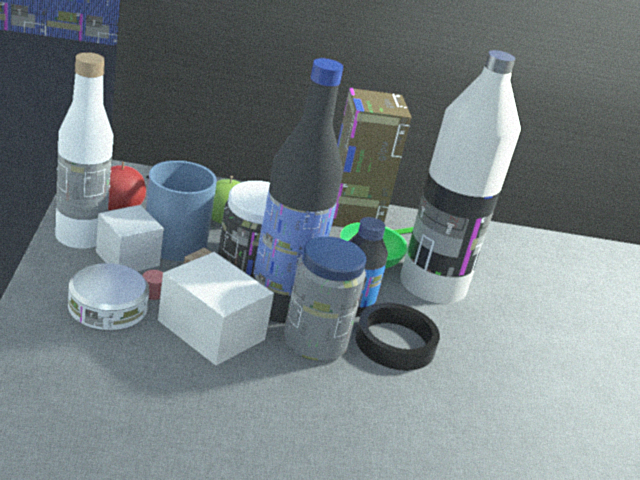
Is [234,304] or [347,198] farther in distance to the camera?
[347,198]

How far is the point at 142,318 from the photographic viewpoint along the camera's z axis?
0.987 m

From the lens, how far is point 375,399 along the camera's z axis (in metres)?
0.951

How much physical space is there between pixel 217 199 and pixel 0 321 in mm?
324

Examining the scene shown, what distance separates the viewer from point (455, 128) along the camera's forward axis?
1021 millimetres

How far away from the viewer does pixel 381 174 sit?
1.203 m

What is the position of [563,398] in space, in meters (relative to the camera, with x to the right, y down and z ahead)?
(0.273, 0.177, 1.010)

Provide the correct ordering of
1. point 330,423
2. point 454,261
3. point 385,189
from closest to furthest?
point 330,423, point 454,261, point 385,189

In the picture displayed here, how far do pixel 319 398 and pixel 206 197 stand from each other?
0.943 ft

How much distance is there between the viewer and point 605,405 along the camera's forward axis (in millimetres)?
1014

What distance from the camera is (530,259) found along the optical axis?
126.2 centimetres

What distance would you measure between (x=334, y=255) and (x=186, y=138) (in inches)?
30.36

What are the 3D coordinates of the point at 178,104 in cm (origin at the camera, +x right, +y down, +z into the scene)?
(-25.2, -24.1, 160.7)

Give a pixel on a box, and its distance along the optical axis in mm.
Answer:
(369, 154), 1185 mm

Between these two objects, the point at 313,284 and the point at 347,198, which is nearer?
the point at 313,284

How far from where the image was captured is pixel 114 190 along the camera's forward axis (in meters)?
1.132

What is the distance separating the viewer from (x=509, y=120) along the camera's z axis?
101.5cm

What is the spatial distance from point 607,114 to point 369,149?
2.085 ft
